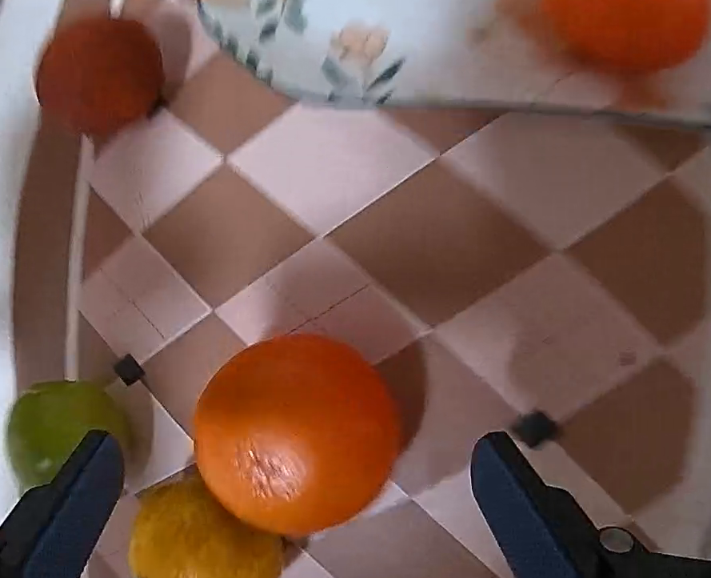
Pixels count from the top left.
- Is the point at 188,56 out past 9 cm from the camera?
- yep
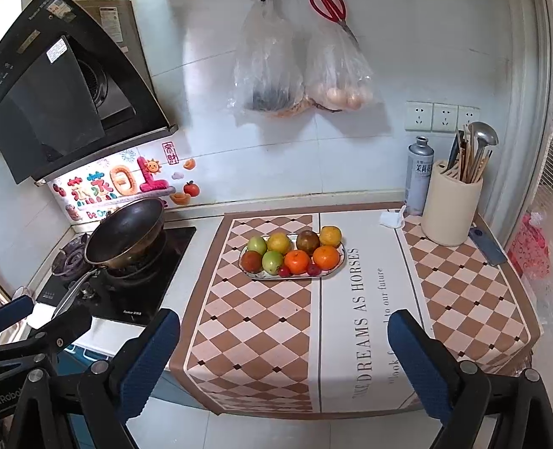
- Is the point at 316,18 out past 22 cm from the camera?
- yep
